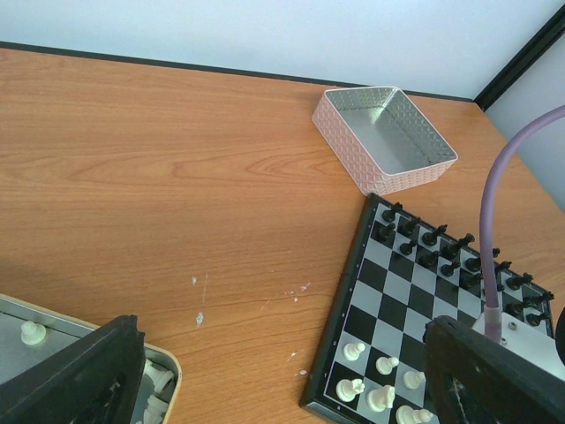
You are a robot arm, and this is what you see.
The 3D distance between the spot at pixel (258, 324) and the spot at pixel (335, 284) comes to 102 mm.
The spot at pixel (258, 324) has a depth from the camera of 335 mm.
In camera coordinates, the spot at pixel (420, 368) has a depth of 344 mm.
